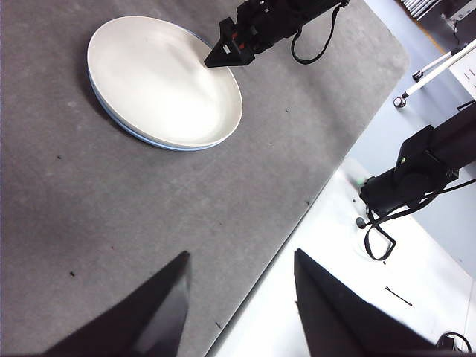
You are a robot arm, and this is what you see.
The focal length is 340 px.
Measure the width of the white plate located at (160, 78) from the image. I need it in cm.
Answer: 20.4 cm.
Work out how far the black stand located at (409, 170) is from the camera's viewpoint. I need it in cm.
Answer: 46.1 cm.
